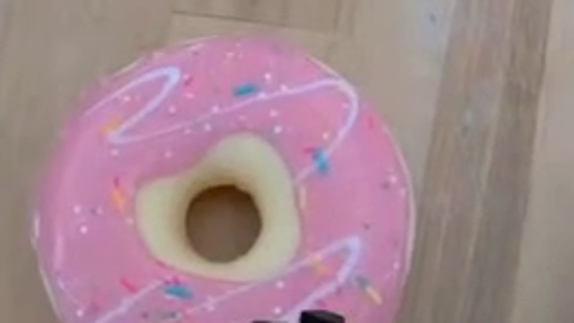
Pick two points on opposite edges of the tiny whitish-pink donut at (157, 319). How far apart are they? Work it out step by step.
Physical size ~ 7.7 cm
Opposite edges: (40, 266), (400, 156)
Size in the image = sqrt((400 - 40)**2 + (266 - 156)**2) = 376 px
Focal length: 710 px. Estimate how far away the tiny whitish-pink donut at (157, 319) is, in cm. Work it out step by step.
Depth = focal length * physical size / size in the image = 710 * 7.7 / 376 = 14.5 cm
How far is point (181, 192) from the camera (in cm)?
15.1
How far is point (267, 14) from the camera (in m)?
0.179
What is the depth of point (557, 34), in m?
0.169
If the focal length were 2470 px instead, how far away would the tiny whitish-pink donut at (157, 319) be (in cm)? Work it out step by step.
Depth = focal length * physical size / size in the image = 2470 * 7.7 / 376 = 50.6 cm
